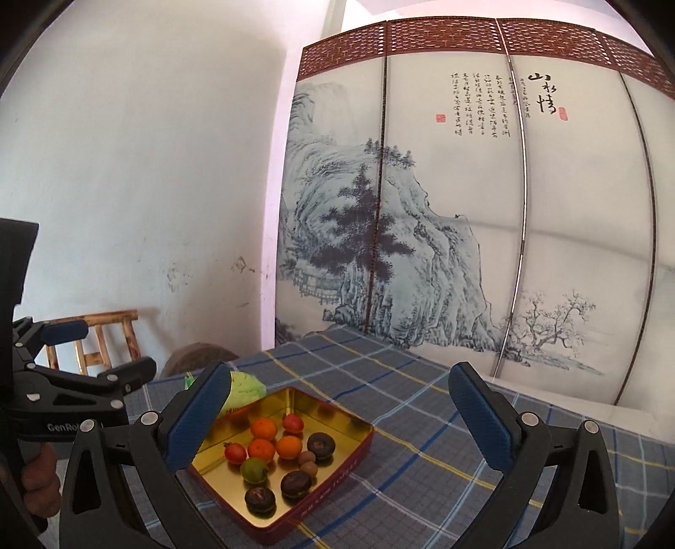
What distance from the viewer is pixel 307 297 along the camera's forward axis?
109.6 cm

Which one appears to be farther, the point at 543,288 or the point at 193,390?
the point at 543,288

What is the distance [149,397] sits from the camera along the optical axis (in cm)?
36.7

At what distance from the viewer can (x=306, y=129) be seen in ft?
3.272

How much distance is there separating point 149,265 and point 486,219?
1.187 metres

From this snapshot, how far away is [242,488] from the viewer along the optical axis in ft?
0.792

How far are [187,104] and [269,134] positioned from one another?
0.452 metres

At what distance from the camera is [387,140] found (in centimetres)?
81.5

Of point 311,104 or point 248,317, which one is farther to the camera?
point 248,317

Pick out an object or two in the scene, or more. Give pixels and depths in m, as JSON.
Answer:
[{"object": "green fruit", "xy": [253, 470], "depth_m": 0.251}, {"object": "green tissue pack", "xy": [247, 391], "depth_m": 0.396}]

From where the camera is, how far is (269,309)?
1242mm

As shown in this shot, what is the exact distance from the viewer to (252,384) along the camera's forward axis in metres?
0.412

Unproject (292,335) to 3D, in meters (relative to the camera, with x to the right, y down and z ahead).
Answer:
(-0.210, 0.225, 1.175)

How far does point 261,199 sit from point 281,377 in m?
0.892

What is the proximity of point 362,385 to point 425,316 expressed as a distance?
15.06 inches

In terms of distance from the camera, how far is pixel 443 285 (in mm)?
784

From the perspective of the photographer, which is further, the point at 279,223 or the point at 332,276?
the point at 279,223

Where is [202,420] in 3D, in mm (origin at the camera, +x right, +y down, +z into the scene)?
(-49, 49, 76)
